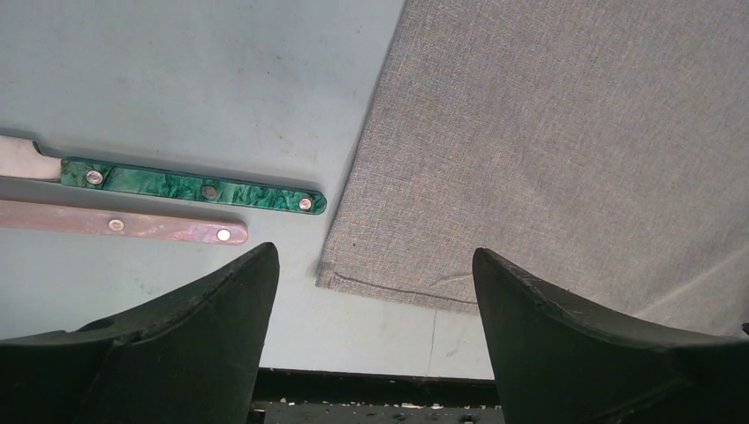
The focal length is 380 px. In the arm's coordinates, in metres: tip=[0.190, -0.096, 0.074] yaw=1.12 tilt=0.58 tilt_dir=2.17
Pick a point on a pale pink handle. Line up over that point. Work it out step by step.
Pale pink handle: at (24, 215)
Where the gripper would land: (334, 201)
Gap right in the image ≈ -0.137 m
Gap up in the image ≈ 0.012 m (measured parallel to the ground, though from here the point appears below the landing spot)
Image right, in the arm's axes = (cos(yaw), sin(yaw)) = (cos(1.12), sin(1.12)) = (0.436, 0.900)
Image up, in the arm's axes = (-sin(yaw), cos(yaw)) = (-0.900, 0.436)
Move = gap right · image right + gap up · image up = -0.137 · (0.436, 0.900) + 0.012 · (-0.900, 0.436) = (-0.071, -0.118) m
Goal = tip + move = (0.190, -0.096) + (-0.071, -0.118) = (0.119, -0.214) m
Distance to move = √((-0.071)² + (-0.118)²) = 0.138 m
Lined up before the move (within 0.02 m)? 0.138 ≥ 0.02, so no
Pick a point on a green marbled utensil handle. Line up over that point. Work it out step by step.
Green marbled utensil handle: at (113, 177)
Where the gripper would land: (334, 201)
Gap right in the image ≈ -0.101 m
Gap up in the image ≈ 0.025 m
Image right, in the arm's axes = (cos(yaw), sin(yaw)) = (cos(1.12), sin(1.12)) = (0.436, 0.900)
Image up, in the arm's axes = (-sin(yaw), cos(yaw)) = (-0.900, 0.436)
Move = gap right · image right + gap up · image up = -0.101 · (0.436, 0.900) + 0.025 · (-0.900, 0.436) = (-0.067, -0.080) m
Goal = tip + move = (0.190, -0.096) + (-0.067, -0.080) = (0.123, -0.176) m
Distance to move = √((-0.067)² + (-0.080)²) = 0.104 m
Lined up before the move (within 0.02 m)? 0.104 ≥ 0.02, so no
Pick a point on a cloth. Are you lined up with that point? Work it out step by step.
Cloth: at (552, 152)
Where the gripper would land: (334, 201)
Gap right in the image ≈ 0.143 m
Gap up in the image ≈ 0.017 m
Image right, in the arm's axes = (cos(yaw), sin(yaw)) = (cos(1.12), sin(1.12)) = (0.436, 0.900)
Image up, in the arm's axes = (-sin(yaw), cos(yaw)) = (-0.900, 0.436)
Move = gap right · image right + gap up · image up = 0.143 · (0.436, 0.900) + 0.017 · (-0.900, 0.436) = (0.047, 0.136) m
Goal = tip + move = (0.190, -0.096) + (0.047, 0.136) = (0.237, 0.040) m
Distance to move = √(0.047² + 0.136²) = 0.144 m
Lined up (within 0.02 m)? 0.144 ≥ 0.02, so no
